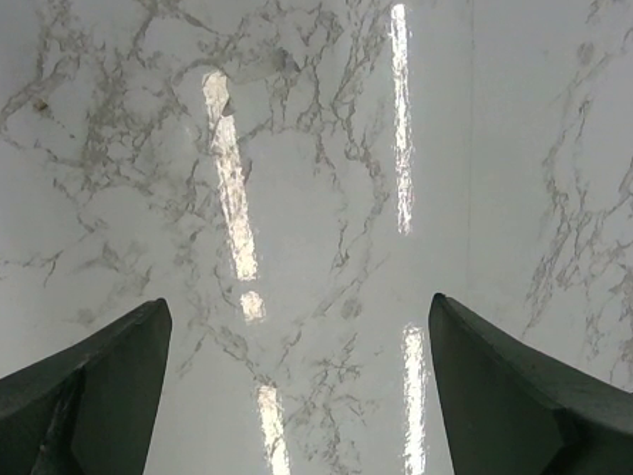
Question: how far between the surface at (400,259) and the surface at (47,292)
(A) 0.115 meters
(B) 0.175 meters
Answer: B

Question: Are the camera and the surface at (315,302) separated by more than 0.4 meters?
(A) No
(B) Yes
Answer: A

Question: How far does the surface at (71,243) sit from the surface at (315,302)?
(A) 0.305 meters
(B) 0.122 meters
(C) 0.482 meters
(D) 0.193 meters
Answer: B

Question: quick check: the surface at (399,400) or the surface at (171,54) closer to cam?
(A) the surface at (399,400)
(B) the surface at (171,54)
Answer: B

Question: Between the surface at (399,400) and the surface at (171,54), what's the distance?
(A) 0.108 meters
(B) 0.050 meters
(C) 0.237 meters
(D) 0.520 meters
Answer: C

